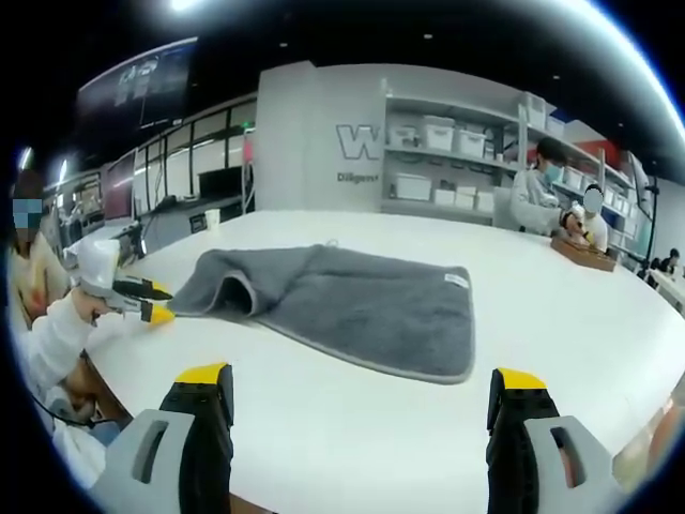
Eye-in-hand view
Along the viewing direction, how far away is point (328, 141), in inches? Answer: The camera is 98.9in from point (328, 141).
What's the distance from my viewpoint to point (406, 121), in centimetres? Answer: About 226.3cm.
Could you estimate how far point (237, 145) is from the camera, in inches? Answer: 119.4in from the camera.
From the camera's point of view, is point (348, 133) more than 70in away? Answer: yes
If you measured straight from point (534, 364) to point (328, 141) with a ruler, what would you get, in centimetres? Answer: Straight line: 292.0cm.
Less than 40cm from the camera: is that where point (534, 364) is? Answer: yes
